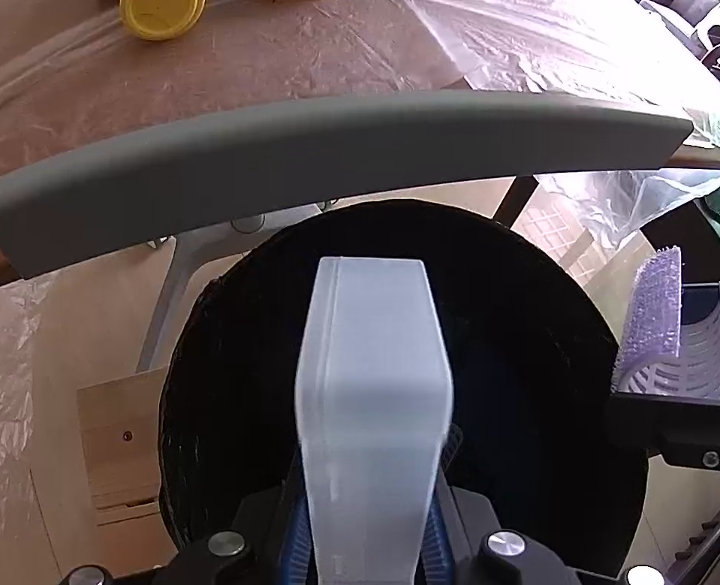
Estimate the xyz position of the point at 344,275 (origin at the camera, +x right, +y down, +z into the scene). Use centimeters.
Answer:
(-0.3, -0.3, 9.6)

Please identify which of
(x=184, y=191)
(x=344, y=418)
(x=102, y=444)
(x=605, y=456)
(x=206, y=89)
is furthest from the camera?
(x=102, y=444)

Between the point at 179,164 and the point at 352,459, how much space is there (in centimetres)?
9.0

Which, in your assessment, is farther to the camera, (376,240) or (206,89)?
(376,240)

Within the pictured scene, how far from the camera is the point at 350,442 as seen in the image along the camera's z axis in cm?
7.2

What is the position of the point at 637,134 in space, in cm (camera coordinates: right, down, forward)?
(12.5, -7.6, 17.5)

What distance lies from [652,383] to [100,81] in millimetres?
223

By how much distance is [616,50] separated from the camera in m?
0.247

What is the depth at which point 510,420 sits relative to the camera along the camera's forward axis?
0.888 ft

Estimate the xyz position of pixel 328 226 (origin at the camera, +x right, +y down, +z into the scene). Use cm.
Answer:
(-1.5, -3.3, 22.6)

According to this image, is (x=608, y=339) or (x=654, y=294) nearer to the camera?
(x=654, y=294)

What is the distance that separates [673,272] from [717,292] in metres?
0.030

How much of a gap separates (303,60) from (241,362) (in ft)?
0.467

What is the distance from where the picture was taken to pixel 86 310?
2.694 feet

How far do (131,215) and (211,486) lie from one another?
0.439 ft

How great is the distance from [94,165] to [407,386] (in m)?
0.099

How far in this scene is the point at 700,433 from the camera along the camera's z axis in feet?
0.300

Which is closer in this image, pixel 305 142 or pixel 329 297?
pixel 329 297

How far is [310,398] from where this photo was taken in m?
0.070

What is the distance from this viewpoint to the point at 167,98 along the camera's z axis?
147 mm

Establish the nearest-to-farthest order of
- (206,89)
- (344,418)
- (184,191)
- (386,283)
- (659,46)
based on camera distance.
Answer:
1. (344,418)
2. (386,283)
3. (184,191)
4. (206,89)
5. (659,46)

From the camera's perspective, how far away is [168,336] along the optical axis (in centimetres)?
79.5

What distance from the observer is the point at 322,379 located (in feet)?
0.233
